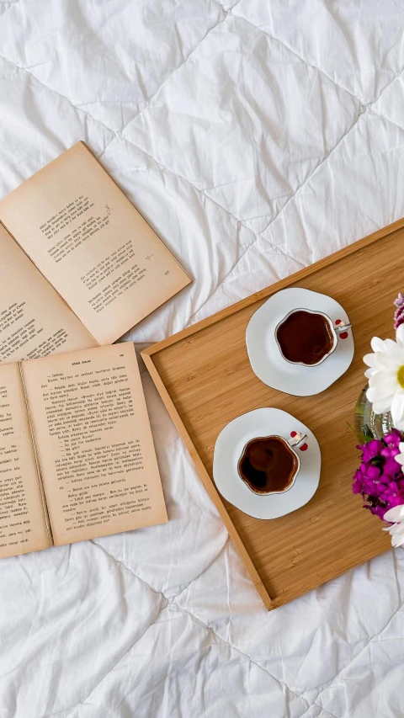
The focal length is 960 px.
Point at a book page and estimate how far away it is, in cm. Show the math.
Position in the image: (94, 443)
Opposite edges: (77, 352), (109, 532)
Span in the image = √((109 - 77)² + (532 - 352)²) = 183 px
Actual span ≈ 19.5 cm
Depth = focal length · actual span / span in the image = 960 · 19.5 / 183 = 102.3 cm
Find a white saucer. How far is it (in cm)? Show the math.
Position in the image: (235, 450)
Opposite edges: (232, 421), (298, 507)
Span in the image = √((298 - 232)² + (507 - 421)²) = 108 px
Actual span ≈ 11.2 cm
Depth = focal length · actual span / span in the image = 960 · 11.2 / 108 = 99.6 cm
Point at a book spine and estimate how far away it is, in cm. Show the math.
Position in the image: (36, 459)
Opposite edges: (19, 361), (51, 545)
Span in the image = √((51 - 19)² + (545 - 361)²) = 187 px
Actual span ≈ 19.8 cm
Depth = focal length · actual span / span in the image = 960 · 19.8 / 187 = 101.6 cm
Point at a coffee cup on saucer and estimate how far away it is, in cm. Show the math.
Position in the image: (308, 337)
Opposite edges: (276, 341), (350, 327)
Span in the image = √((350 - 276)² + (341 - 327)²) = 75 px
Actual span ≈ 7.7 cm
Depth = focal length · actual span / span in the image = 960 · 7.7 / 75 = 98.6 cm
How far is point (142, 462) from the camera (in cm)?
102.7
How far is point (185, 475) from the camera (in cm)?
103.3
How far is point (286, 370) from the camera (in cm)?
99.9
